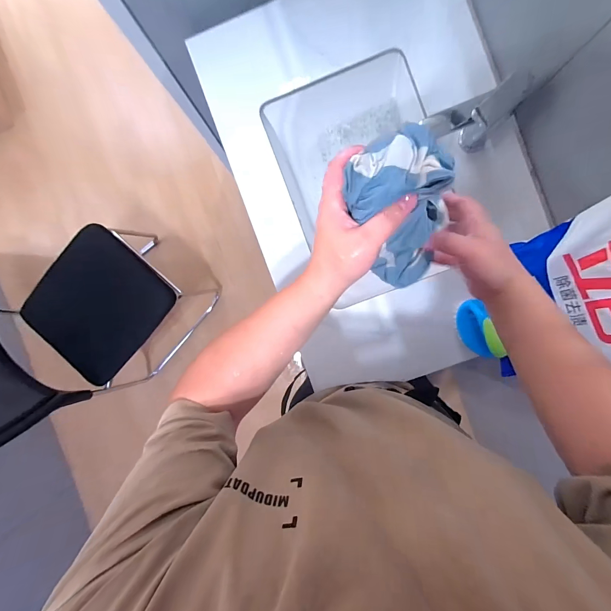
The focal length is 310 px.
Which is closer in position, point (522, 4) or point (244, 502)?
point (244, 502)

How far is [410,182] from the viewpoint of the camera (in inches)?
10.26

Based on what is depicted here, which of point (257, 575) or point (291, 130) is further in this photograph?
point (291, 130)

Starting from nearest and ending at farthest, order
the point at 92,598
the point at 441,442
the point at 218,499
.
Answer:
the point at 92,598 → the point at 218,499 → the point at 441,442

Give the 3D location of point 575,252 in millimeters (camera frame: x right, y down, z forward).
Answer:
(380, -75, 441)

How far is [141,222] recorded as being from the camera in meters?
1.491

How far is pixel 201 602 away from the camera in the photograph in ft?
0.601

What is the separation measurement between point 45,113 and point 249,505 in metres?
2.002

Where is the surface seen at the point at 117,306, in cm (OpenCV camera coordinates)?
(-68.2, 0.3, 113.2)

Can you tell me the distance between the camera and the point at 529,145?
521 mm

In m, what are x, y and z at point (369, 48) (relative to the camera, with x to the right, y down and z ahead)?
(0.126, -0.507, 0.616)

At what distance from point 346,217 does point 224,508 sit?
26.6cm

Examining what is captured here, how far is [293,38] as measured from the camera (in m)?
0.607

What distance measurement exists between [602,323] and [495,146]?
1.153ft

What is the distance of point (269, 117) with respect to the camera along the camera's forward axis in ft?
2.110

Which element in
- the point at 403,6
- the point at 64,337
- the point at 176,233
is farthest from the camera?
the point at 176,233

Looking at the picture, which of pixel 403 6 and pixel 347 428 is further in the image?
pixel 403 6

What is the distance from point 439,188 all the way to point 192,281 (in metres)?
1.489

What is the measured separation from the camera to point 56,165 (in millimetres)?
1531

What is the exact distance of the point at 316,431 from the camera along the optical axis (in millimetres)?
351

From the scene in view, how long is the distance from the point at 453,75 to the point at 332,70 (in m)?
0.234

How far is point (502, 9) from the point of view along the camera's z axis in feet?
1.524

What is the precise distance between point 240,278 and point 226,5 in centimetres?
97.7
